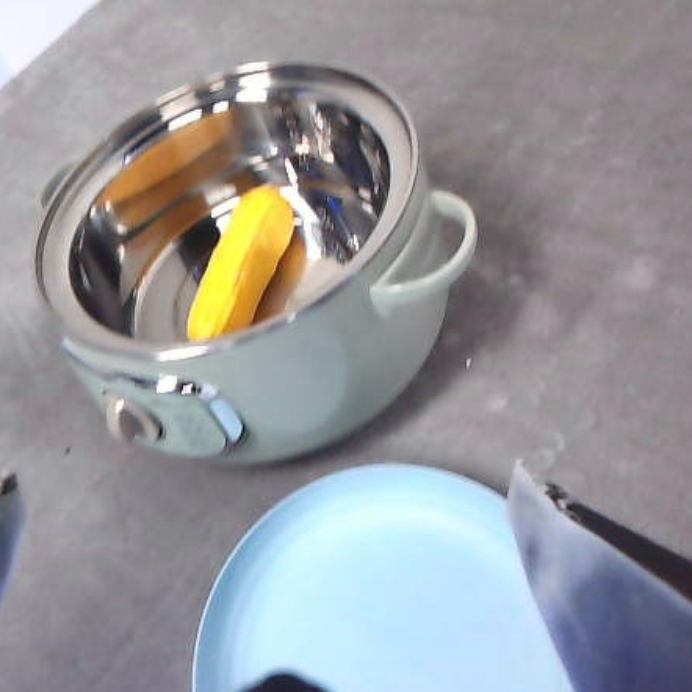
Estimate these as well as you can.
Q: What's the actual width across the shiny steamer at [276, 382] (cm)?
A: 22.5 cm
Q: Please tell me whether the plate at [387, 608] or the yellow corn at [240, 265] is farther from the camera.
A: the yellow corn
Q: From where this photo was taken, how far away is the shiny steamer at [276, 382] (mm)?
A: 366 mm
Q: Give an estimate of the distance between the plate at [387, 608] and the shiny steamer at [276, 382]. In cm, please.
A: 13.4 cm
